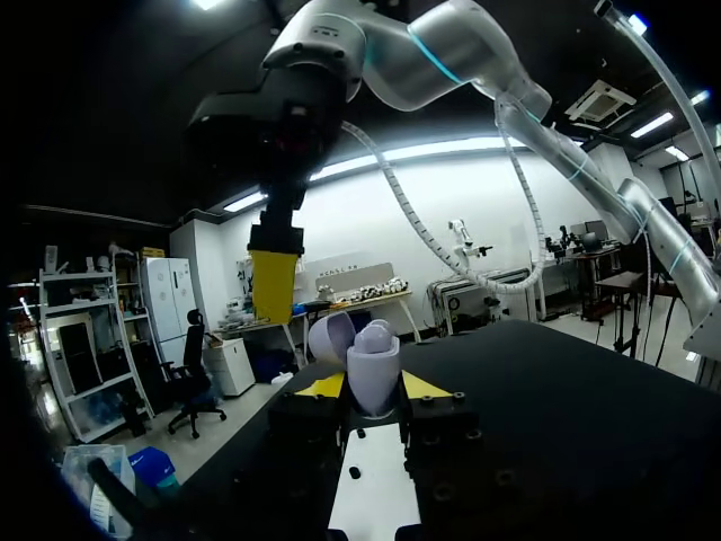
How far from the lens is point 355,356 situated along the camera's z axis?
9.4 centimetres

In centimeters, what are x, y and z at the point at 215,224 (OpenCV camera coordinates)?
(-279.4, -101.9, 333.8)

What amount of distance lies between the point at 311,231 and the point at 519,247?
2.86 meters

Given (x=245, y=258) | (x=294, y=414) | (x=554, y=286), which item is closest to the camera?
(x=294, y=414)

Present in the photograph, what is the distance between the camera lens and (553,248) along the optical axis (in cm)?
230.8

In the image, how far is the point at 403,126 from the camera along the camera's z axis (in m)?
2.61

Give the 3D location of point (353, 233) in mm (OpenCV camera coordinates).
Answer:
(-327, -676, 3172)

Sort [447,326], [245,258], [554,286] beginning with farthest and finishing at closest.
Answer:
1. [245,258]
2. [554,286]
3. [447,326]

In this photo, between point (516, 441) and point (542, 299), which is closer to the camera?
point (516, 441)

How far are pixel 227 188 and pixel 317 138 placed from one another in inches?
152.35

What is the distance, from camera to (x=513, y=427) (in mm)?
219

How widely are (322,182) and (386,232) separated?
1252 millimetres

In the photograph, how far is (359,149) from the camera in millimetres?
2692

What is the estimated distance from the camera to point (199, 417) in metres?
1.61

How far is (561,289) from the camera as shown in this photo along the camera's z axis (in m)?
2.82

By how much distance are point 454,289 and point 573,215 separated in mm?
2721

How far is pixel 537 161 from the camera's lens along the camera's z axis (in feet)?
9.17

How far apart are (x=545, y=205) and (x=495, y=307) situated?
1.80m

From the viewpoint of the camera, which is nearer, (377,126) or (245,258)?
(377,126)

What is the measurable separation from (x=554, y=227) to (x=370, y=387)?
386.3 centimetres

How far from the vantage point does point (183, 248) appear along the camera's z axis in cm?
280.6

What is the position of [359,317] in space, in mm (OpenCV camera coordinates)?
(-212, 411, 2895)

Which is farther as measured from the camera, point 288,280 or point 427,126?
point 427,126
